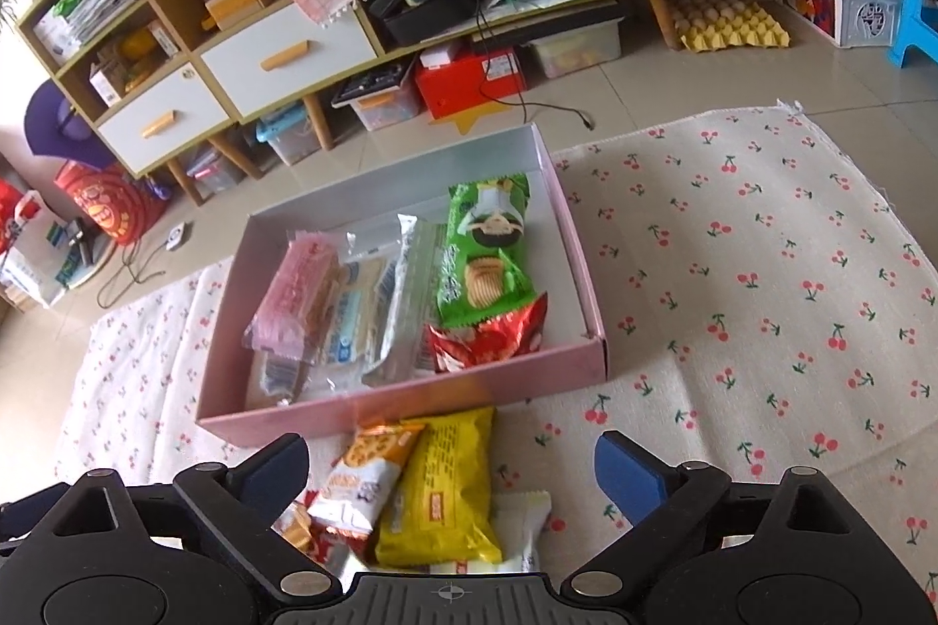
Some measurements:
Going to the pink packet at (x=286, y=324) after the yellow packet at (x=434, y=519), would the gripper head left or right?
Left

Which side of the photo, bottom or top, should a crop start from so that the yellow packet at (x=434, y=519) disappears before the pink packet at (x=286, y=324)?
Bottom

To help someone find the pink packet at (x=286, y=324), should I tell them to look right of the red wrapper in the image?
No

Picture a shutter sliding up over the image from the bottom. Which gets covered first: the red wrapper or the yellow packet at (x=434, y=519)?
The yellow packet

